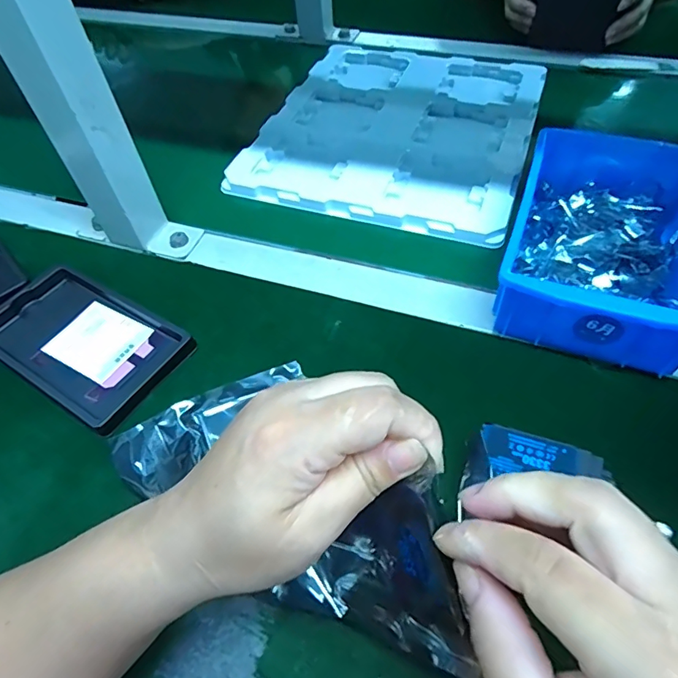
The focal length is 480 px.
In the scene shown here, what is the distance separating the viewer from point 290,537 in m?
0.161

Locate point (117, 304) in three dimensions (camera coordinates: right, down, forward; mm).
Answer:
(-184, -28, 394)

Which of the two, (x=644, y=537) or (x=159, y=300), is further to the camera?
(x=159, y=300)

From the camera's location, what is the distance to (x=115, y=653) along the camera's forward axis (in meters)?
0.184

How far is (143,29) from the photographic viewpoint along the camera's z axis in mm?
782

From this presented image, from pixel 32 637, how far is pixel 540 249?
14.78 inches

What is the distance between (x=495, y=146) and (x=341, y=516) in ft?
1.479

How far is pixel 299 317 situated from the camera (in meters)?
0.380

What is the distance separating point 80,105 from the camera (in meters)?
0.340

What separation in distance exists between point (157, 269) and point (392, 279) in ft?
0.675

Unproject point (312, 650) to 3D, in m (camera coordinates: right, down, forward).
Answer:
(-0.014, 0.159, 0.242)

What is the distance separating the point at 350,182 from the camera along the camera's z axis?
1.528 feet

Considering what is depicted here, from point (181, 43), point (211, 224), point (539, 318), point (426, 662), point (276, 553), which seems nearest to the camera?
point (276, 553)

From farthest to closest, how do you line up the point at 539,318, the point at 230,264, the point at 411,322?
1. the point at 230,264
2. the point at 411,322
3. the point at 539,318

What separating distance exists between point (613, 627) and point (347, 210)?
15.17 inches

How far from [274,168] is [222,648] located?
16.81 inches

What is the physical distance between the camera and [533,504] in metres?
0.156

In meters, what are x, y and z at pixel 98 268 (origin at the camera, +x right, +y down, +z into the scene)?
(-0.214, -0.063, 0.423)

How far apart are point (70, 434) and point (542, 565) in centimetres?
29.8

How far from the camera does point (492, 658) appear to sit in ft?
0.482

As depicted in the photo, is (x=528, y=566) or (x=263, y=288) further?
(x=263, y=288)

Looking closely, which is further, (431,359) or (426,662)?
(431,359)

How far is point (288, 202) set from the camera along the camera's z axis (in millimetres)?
469
